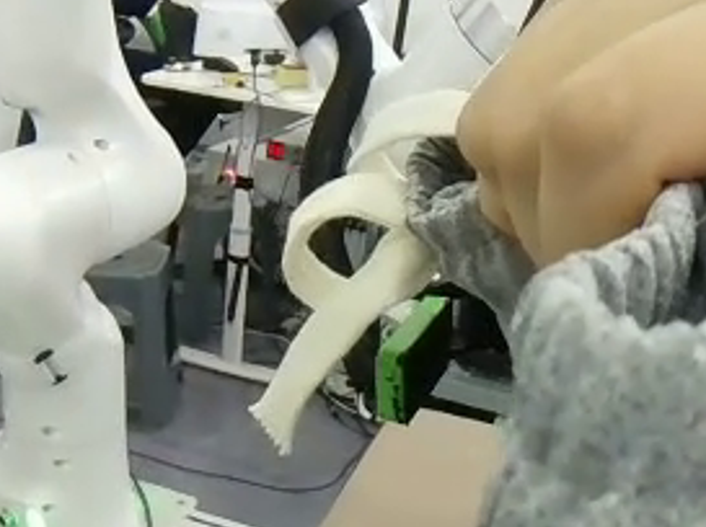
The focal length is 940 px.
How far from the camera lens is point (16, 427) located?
0.751 metres

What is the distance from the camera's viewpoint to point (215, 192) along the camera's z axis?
8.625 ft

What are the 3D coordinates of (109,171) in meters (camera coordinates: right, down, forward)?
(-0.191, -0.073, 0.718)

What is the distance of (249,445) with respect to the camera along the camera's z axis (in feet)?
7.832

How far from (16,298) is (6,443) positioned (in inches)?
7.19

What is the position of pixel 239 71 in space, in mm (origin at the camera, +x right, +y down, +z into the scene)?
(-315, -521, 2496)

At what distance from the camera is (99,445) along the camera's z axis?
0.769 m

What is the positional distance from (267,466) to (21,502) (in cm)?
157.8

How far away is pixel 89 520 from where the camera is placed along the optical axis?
2.565 feet

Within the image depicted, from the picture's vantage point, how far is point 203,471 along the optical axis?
2254 mm

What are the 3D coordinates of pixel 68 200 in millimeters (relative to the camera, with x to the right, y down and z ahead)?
(-212, -49, 677)

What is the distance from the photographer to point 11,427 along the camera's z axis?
2.483ft

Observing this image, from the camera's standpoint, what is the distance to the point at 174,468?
2.242m

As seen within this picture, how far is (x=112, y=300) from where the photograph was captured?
7.412 feet
